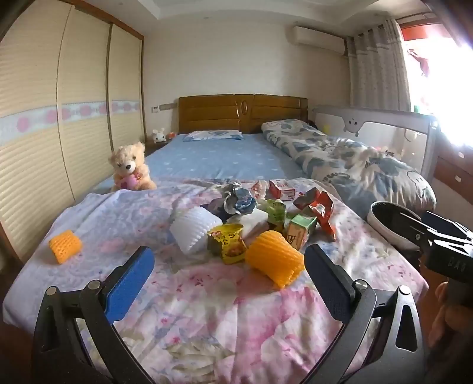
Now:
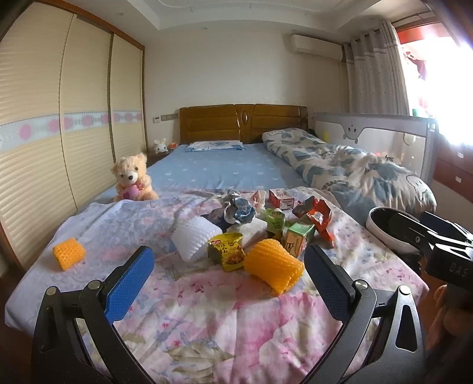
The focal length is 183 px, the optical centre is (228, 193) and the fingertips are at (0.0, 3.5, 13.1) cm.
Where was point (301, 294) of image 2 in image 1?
[303, 289]
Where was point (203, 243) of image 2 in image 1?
[203, 235]
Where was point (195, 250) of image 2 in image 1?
[195, 242]
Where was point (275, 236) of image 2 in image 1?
[277, 228]
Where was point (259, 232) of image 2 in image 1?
[260, 223]
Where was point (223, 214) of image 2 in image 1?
[223, 205]
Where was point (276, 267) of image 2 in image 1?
[278, 261]
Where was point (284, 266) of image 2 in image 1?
[286, 260]
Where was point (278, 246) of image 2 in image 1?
[280, 238]
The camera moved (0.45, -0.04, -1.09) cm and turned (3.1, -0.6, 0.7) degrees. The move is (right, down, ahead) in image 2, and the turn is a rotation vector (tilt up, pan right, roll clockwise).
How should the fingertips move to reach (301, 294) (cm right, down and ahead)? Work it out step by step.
Same point in image 1: (303, 289)
Lens distortion: too large to triangulate
Depth ~ 21.8 cm
Right of the camera ~ 10.6 cm
Down from the camera ~ 14.4 cm
From the fingertips = (right, down, depth) - fingertips = (10.6, 14.4, 21.8) - (0.0, 3.5, 13.1) = (10.6, 10.9, 8.7) cm
Would closing now pinch that exact spot? no
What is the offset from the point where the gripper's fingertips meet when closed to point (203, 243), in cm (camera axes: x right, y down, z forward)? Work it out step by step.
Same point in image 1: (203, 235)
Lens distortion: small
Without the rotation = (203, 235) rotated by (-3.1, 0.6, -0.7) degrees = (205, 246)
Shift in y = 246 - 243 = 3 px, too small to triangulate
Depth ~ 28.9 cm
Right of the camera ~ -4.0 cm
Down from the camera ~ 8.1 cm
From the fingertips = (right, down, depth) - fingertips = (-4.0, 8.1, 28.9) - (0.0, 3.5, 13.1) = (-4.0, 4.6, 15.8) cm
Would closing now pinch that exact spot? no
